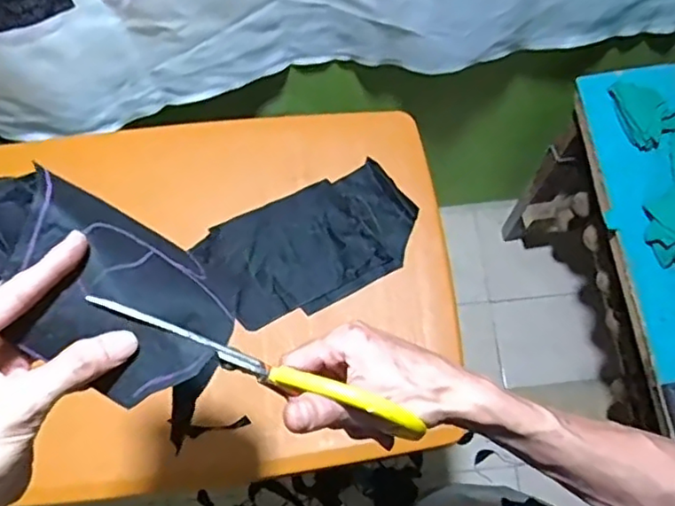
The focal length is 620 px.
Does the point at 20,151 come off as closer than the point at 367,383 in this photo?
No

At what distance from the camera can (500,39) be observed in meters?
0.961

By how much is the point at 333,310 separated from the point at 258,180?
211 millimetres

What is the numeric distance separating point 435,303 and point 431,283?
0.092 ft

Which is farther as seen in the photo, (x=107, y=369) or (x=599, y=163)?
(x=599, y=163)

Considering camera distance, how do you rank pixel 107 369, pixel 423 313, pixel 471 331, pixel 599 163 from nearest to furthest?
pixel 107 369 < pixel 423 313 < pixel 599 163 < pixel 471 331

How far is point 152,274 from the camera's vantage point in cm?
39.7

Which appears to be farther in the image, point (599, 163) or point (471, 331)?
point (471, 331)

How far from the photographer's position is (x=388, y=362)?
0.390 m

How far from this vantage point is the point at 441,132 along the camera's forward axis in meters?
1.468

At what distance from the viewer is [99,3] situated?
807 mm

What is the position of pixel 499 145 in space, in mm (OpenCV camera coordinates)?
(362, -232, 1378)

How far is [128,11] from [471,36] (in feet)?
1.565

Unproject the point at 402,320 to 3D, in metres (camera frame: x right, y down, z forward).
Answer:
(0.085, 0.089, 0.789)

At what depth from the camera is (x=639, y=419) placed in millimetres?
1213

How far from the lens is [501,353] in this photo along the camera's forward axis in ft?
5.095

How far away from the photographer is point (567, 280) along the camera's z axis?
156.8 centimetres

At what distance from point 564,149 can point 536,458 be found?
0.888 metres

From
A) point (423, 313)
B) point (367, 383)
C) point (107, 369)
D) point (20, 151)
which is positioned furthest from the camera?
point (20, 151)

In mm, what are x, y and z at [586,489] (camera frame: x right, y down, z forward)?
(174, 165, 409)

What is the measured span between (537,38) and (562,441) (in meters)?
0.772

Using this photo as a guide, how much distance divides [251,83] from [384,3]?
0.264m

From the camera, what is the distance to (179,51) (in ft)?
3.025
